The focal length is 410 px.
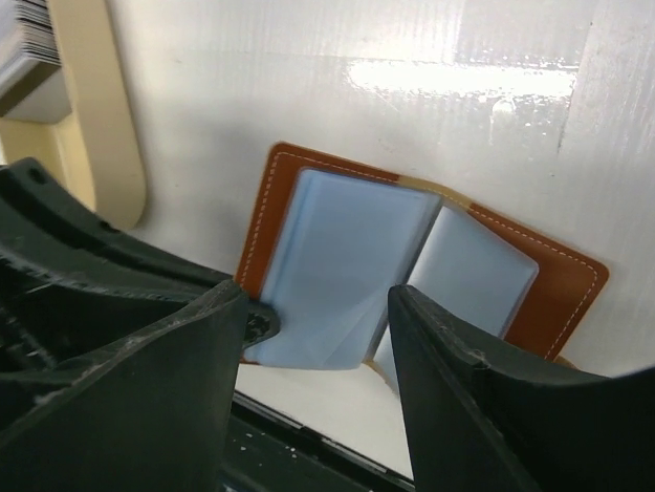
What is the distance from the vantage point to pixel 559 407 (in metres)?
0.046

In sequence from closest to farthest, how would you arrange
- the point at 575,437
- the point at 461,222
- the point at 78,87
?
the point at 575,437, the point at 461,222, the point at 78,87

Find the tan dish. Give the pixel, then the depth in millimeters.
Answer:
(95,120), 250 millimeters

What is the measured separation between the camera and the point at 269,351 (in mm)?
183

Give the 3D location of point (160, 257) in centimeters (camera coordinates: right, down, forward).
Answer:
(-7.1, 0.5, 17.4)

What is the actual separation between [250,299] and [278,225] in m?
0.035

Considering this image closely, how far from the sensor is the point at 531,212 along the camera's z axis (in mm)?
176

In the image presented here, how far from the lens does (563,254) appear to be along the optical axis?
170 millimetres

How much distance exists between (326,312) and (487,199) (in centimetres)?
8.7

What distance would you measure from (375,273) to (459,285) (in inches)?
1.36

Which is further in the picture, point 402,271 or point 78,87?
point 78,87

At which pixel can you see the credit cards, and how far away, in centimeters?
(27,45), 22.8 centimeters

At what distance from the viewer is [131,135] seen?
0.273 m

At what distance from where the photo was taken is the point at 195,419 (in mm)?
94

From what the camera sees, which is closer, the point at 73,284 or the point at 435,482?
the point at 435,482

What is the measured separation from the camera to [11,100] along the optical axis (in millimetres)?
266

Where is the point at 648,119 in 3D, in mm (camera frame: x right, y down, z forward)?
(118, -47, 151)

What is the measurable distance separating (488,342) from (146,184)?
263 millimetres

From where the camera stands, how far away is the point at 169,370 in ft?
0.256
